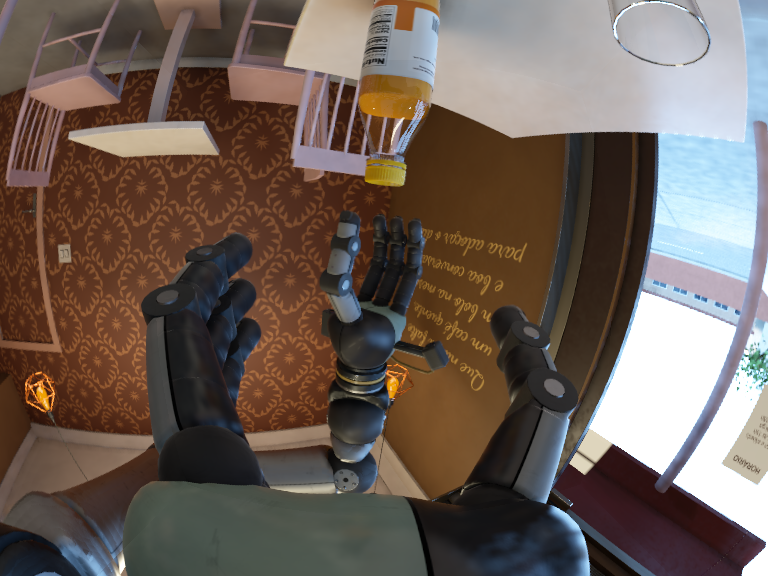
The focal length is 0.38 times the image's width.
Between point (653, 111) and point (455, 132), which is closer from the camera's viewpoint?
point (653, 111)

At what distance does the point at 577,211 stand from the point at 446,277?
2.694 feet

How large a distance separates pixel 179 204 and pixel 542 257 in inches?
79.52

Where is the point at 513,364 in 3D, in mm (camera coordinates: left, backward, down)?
(-50, -103, 30)

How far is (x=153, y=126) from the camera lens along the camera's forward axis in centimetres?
67.6

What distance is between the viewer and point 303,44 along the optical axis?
0.33 m

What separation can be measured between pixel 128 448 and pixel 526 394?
3.00 metres

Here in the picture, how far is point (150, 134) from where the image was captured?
0.73 metres

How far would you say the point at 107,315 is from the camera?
1385 mm

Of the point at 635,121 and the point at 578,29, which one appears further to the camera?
the point at 635,121

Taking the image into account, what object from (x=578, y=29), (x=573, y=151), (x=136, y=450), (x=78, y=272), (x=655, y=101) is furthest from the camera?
(x=136, y=450)

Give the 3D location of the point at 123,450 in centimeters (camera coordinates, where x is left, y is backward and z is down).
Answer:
(224.7, -149.8, 140.2)

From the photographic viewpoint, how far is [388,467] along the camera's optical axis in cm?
204.3

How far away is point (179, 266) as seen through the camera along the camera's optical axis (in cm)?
158.4

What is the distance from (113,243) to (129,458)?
1760 millimetres

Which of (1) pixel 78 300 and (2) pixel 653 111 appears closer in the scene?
(2) pixel 653 111

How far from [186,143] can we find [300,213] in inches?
38.20

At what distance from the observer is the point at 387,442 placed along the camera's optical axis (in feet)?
7.20

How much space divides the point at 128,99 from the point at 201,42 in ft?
2.05

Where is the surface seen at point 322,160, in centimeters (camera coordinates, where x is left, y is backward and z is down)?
(21.7, -94.5, -45.1)

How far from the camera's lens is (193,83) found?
4.145ft

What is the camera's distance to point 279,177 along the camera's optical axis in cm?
173.3

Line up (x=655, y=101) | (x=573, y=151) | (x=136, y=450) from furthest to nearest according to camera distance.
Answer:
(x=136, y=450)
(x=573, y=151)
(x=655, y=101)
